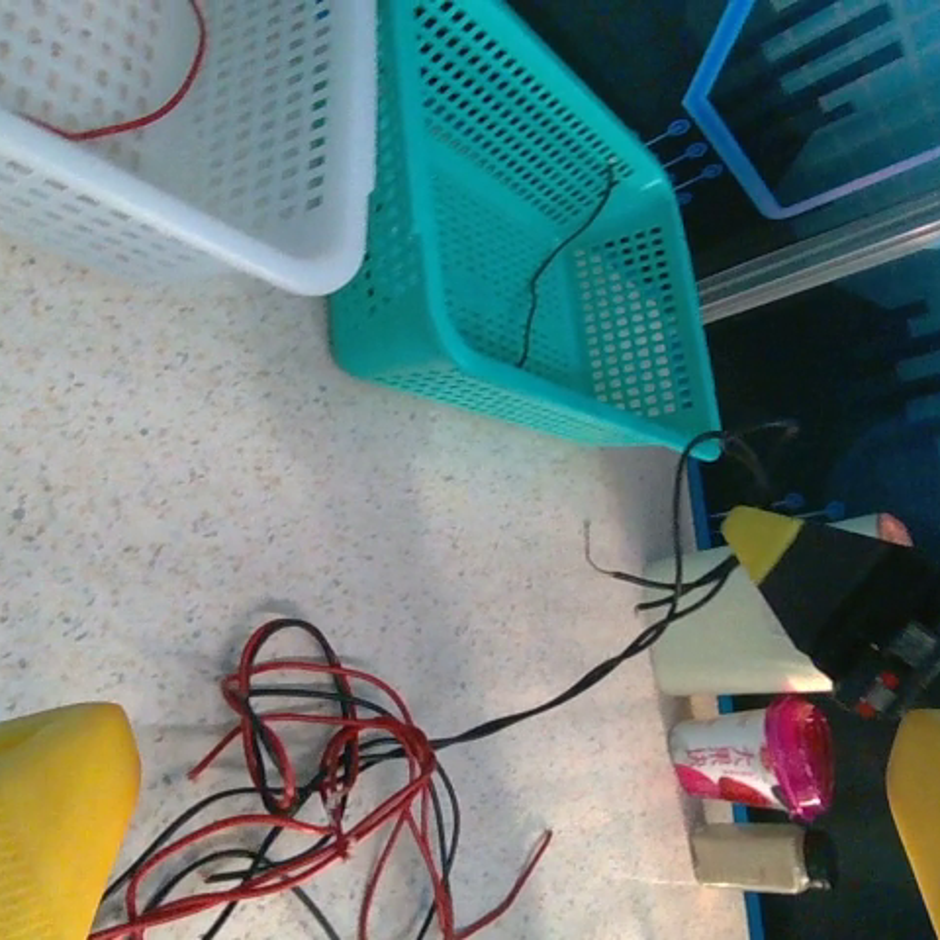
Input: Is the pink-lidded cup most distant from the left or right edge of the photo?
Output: left
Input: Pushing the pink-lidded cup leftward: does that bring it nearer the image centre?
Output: yes
